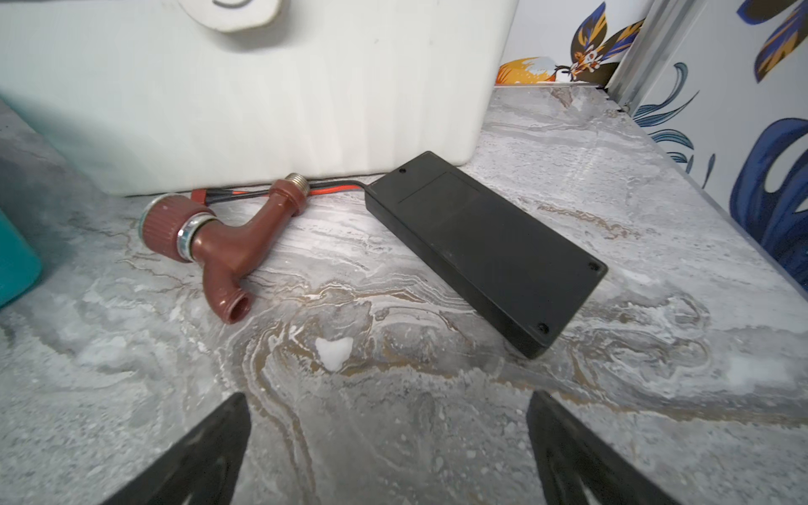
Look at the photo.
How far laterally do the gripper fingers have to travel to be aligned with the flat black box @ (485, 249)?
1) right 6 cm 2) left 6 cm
1
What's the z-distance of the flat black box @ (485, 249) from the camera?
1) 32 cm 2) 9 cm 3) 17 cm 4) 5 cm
3
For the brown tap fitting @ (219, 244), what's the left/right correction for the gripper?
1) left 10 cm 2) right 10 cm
1
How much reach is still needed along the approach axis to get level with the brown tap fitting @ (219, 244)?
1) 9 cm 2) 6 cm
1
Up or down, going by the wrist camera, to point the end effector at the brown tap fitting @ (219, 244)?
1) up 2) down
1
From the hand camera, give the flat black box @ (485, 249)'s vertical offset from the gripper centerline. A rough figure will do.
Up 1 cm
